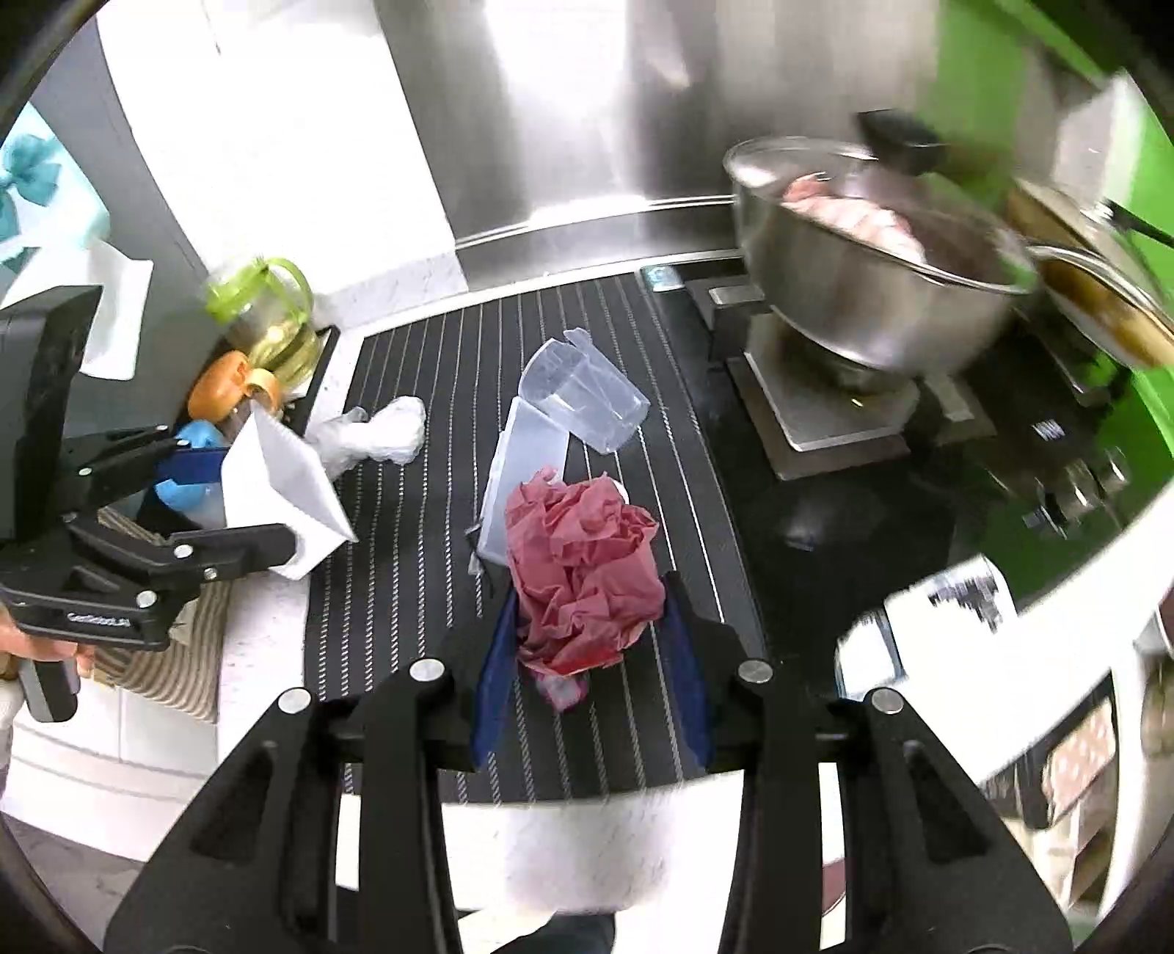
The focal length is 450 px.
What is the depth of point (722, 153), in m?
0.352
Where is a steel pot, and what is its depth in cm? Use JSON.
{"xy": [878, 310], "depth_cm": 18.8}
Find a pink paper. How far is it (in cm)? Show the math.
Pixel: (588, 588)
Edge pixels: (577, 484), (594, 667)
Size in the image = sqrt((594 - 577)^2 + (667 - 484)^2) = 184 px
Physical size ≈ 5.0 cm
Distance = focal length * physical size / size in the image = 450 * 5.0 / 184 = 12.2 cm
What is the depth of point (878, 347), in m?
0.210
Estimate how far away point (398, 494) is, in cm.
32.1
